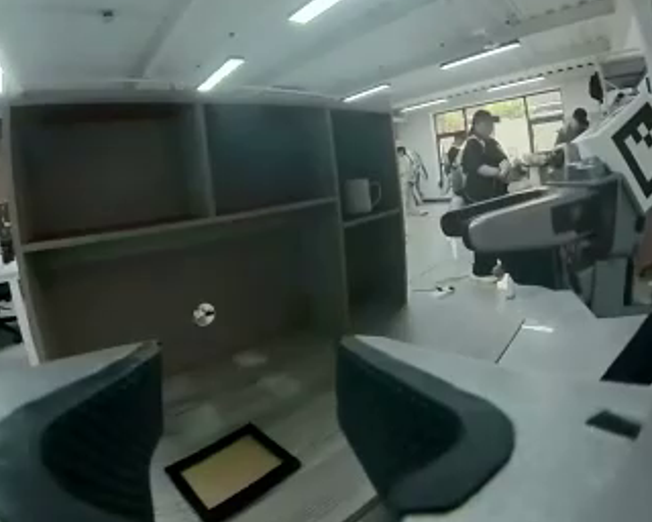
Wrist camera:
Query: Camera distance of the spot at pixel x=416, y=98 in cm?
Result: 459.8 cm
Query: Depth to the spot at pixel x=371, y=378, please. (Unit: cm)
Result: 8.3 cm
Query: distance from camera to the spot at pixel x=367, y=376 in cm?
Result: 8.5 cm
